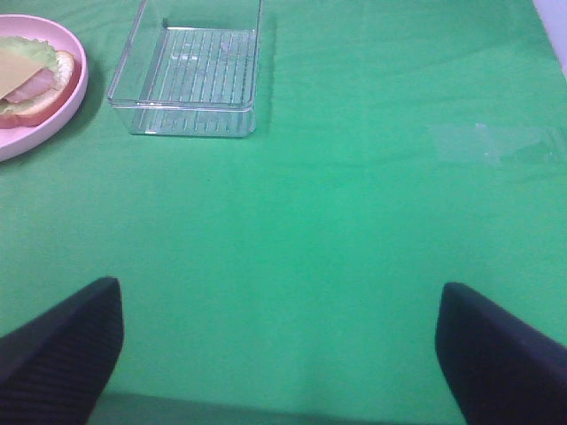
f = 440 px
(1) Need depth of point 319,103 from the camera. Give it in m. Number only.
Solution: 0.457
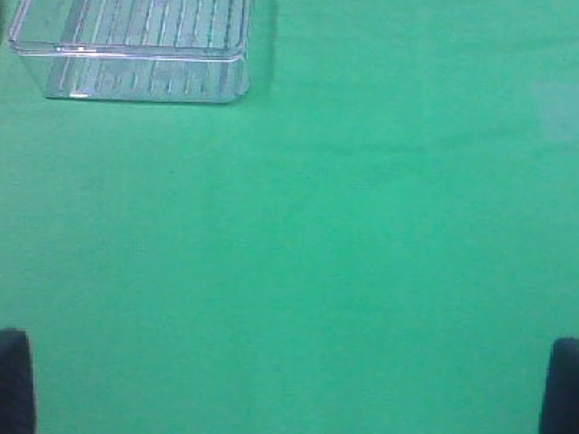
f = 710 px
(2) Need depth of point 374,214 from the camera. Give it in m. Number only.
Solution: 0.385
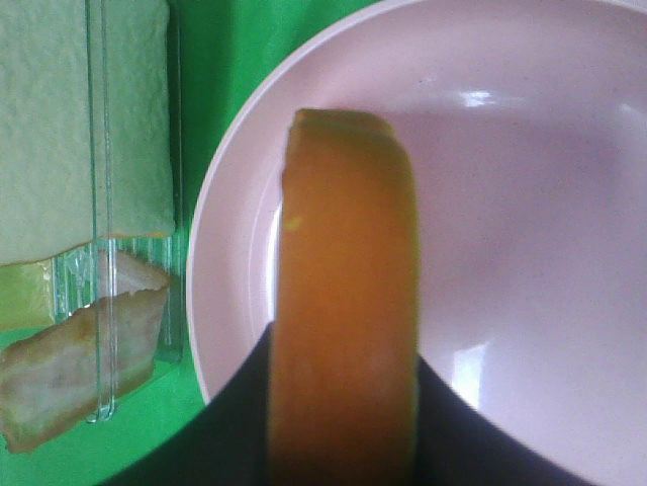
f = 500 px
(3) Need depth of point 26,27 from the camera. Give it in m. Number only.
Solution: 0.162
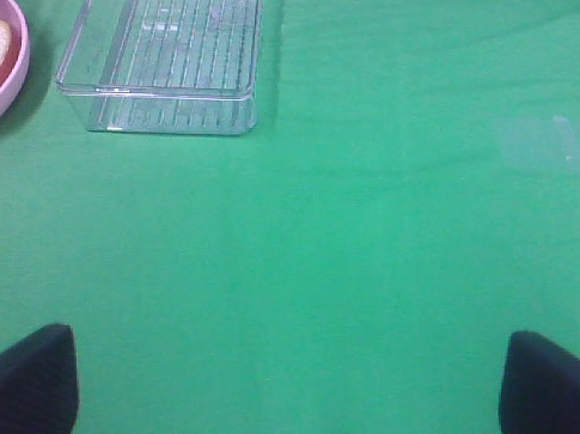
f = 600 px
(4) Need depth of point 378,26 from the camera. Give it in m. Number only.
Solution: 0.498
